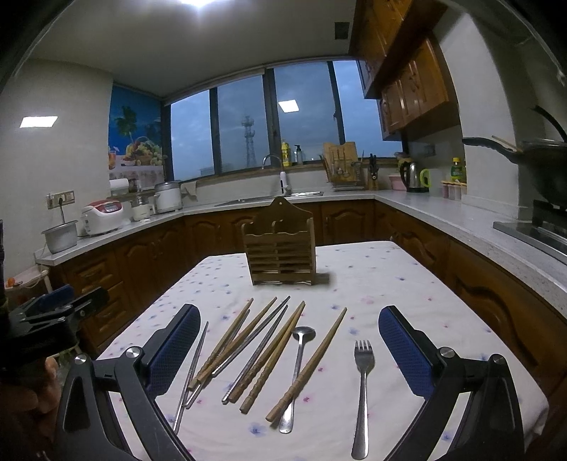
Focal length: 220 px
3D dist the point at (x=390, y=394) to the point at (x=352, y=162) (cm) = 172.5
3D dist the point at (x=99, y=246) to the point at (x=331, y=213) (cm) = 139.6
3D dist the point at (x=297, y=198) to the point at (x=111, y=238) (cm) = 116.3
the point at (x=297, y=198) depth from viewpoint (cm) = 140.0
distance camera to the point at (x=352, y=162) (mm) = 1635
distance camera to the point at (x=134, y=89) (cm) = 144.6
